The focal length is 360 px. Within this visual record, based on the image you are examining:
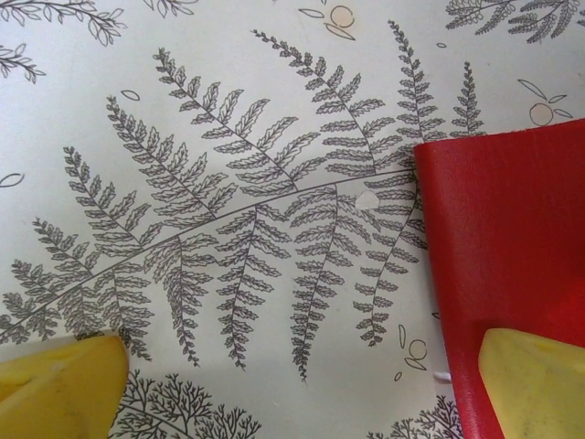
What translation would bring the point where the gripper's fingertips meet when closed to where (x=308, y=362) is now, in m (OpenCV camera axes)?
(0.002, 0.007, 0.008)

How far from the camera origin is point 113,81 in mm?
100

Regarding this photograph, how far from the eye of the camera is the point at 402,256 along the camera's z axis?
10.8 centimetres

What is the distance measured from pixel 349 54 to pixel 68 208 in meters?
0.093

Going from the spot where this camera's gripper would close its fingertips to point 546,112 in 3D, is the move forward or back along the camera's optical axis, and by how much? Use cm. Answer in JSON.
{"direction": "forward", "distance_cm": 2.4}

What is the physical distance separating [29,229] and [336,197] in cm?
8.5

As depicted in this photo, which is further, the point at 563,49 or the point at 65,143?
the point at 563,49

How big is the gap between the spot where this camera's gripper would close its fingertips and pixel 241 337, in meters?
0.018

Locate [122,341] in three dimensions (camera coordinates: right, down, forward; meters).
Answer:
(-0.046, 0.032, 0.094)

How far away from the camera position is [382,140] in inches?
4.31

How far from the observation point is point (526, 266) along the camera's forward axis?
0.103 meters

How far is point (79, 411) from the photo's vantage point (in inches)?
2.98

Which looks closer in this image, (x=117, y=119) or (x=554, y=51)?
(x=117, y=119)

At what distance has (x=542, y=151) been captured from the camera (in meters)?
0.108

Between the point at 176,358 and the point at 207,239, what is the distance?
0.034 meters

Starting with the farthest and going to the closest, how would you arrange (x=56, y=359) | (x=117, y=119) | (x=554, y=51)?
(x=554, y=51)
(x=117, y=119)
(x=56, y=359)

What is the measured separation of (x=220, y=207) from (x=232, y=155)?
0.015m

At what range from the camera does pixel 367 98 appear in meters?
0.110

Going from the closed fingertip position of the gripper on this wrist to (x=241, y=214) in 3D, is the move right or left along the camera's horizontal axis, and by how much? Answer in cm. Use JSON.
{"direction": "left", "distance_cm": 1.7}

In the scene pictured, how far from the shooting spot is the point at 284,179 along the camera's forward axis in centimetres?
10.5

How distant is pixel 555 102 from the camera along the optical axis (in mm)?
119

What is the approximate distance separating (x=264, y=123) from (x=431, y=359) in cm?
8.7

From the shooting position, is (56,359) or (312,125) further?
(312,125)

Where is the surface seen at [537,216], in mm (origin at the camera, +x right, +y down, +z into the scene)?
(72, -1, 105)

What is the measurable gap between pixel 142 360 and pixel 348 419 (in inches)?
2.39

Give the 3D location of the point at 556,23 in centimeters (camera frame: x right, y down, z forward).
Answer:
(8.9, -6.7, 12.1)

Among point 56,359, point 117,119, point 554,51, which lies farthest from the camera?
point 554,51
